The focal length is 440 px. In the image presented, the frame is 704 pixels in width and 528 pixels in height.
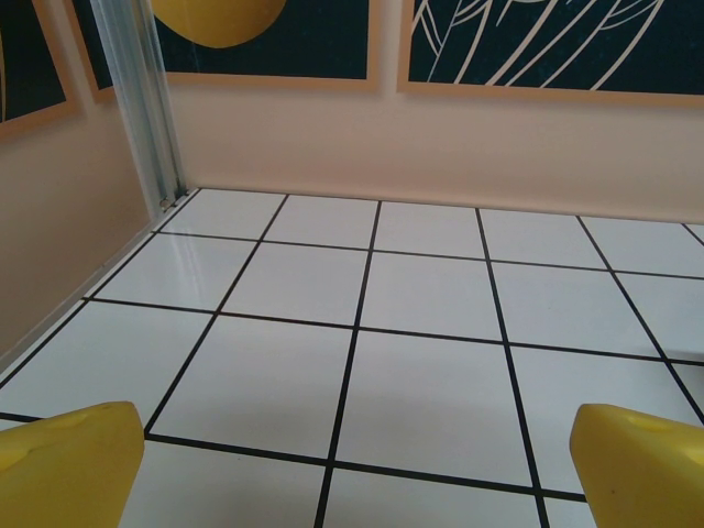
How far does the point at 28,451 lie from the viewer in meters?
0.070

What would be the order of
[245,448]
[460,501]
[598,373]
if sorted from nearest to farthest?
[460,501] → [245,448] → [598,373]

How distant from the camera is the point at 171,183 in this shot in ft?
1.656

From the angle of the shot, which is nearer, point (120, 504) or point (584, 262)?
point (120, 504)

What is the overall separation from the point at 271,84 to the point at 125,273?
24.2 cm

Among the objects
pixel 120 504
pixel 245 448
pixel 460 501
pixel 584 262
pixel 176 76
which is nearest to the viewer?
pixel 120 504

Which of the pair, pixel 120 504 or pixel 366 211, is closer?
pixel 120 504

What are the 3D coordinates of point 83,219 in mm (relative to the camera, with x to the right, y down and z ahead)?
(-240, -42, 388)

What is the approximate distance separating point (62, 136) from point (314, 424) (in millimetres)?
329

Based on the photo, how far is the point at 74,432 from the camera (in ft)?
0.248

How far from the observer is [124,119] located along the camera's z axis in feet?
1.464

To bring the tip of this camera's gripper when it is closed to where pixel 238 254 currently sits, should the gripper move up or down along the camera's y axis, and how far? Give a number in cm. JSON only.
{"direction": "up", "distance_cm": 4.4}

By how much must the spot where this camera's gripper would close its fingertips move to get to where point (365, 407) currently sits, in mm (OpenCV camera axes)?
(7, 45, 149)

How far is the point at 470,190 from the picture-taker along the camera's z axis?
0.481 metres

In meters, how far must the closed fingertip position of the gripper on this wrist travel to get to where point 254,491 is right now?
0.138

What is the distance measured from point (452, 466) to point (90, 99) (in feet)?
1.410

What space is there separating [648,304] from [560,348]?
0.097m

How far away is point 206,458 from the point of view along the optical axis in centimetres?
21.6

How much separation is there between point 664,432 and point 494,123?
1.356ft

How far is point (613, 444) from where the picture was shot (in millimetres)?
81

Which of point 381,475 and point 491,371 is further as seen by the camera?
point 491,371

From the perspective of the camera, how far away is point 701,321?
1.002ft

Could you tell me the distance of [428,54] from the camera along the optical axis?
0.415 m

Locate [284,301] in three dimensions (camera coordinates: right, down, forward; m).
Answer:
(-0.048, 0.026, 0.319)

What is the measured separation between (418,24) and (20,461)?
43.8 centimetres

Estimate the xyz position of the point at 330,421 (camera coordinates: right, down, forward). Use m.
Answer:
(-0.010, 0.084, 0.235)

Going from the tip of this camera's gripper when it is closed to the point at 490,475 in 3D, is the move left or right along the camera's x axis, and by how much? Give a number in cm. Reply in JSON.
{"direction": "right", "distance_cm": 6.7}
